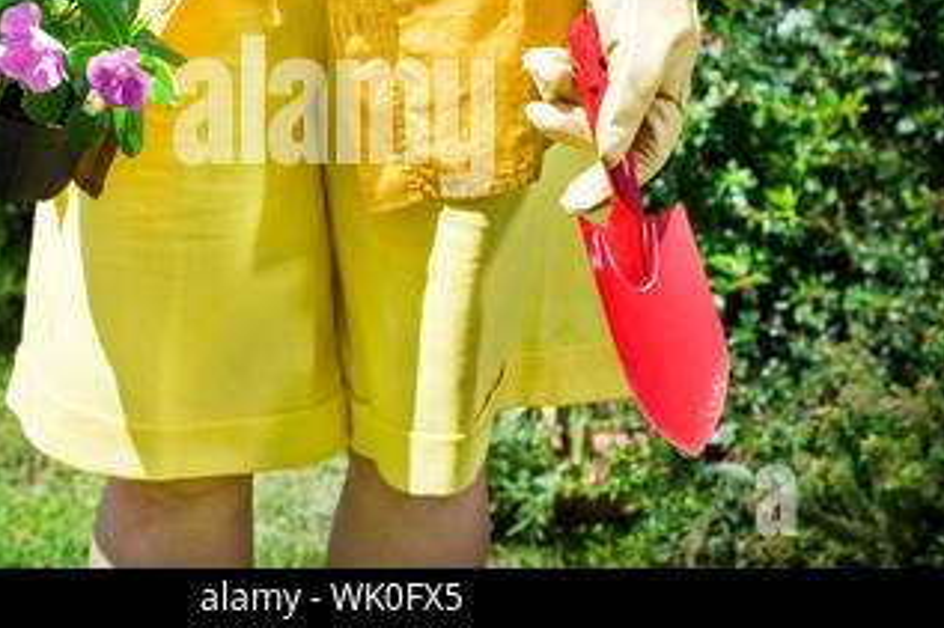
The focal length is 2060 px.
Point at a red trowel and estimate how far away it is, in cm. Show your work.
Location: (653, 287)
Edge pixels: (576, 19), (698, 453)
Size in the image = √((698 − 576)² + (453 − 19)²) = 451 px
Physical size ≈ 29.2 cm
Distance from the camera = focal length × physical size ÷ size in the image = 2060 × 29.2 ÷ 451 = 133.4 cm
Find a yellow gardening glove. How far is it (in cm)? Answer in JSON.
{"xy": [632, 43], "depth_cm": 129.4}
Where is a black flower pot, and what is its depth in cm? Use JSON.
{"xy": [13, 153], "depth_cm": 126.9}
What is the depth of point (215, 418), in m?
1.398
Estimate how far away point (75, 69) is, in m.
1.223
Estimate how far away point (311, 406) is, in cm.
143.0
